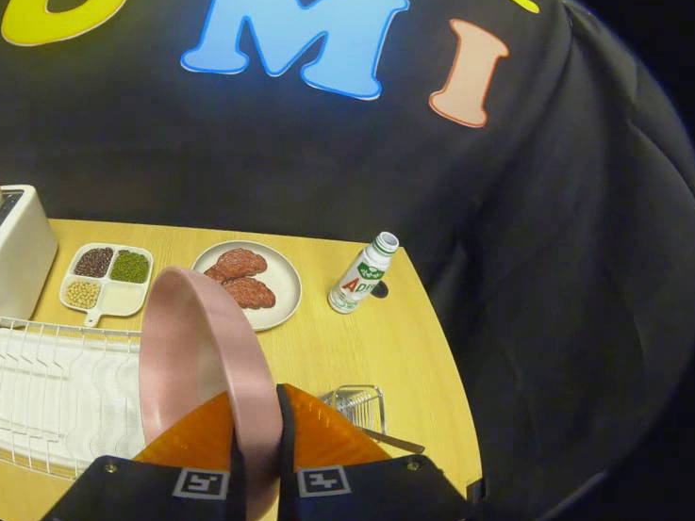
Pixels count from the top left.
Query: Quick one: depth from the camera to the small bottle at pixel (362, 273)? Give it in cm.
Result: It's about 52.0 cm away.
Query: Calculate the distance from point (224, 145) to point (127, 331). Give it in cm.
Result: Estimated: 41.0 cm.
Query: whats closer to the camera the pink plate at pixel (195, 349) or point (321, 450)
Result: Point (321, 450) is the nearer one.
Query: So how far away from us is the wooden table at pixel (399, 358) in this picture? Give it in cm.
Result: 57.8 cm, roughly.
